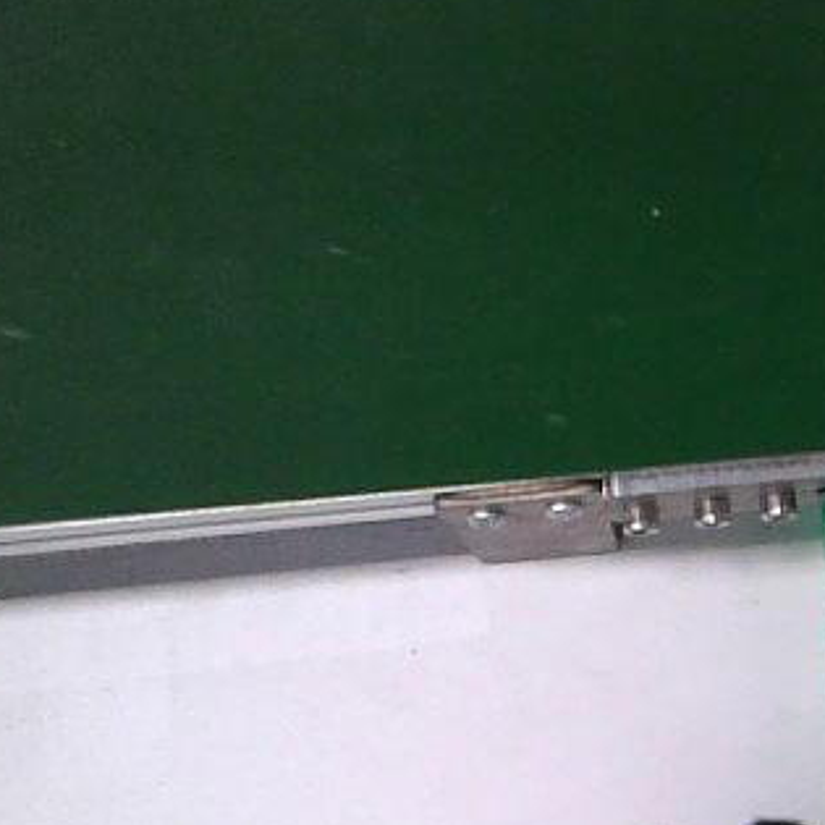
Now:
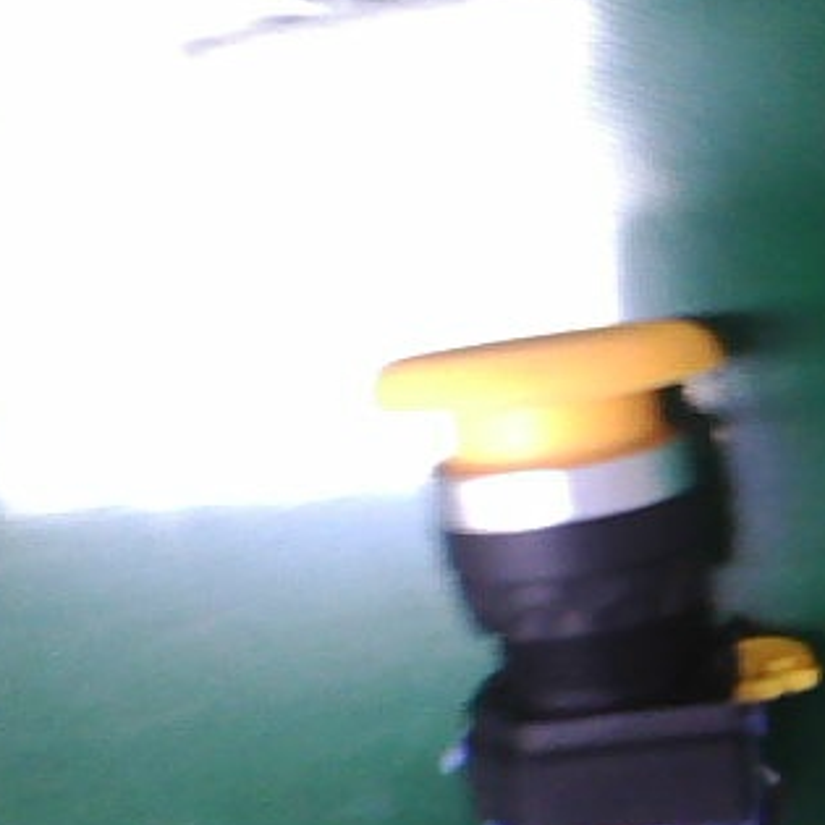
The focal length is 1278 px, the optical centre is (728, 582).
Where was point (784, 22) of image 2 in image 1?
out of view
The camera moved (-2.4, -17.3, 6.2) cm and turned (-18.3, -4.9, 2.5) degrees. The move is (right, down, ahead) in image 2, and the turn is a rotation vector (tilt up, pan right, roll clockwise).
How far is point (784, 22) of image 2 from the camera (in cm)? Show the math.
Same point in image 1: out of view, so can't triangulate
Depth by eye ≈ 14.7 cm
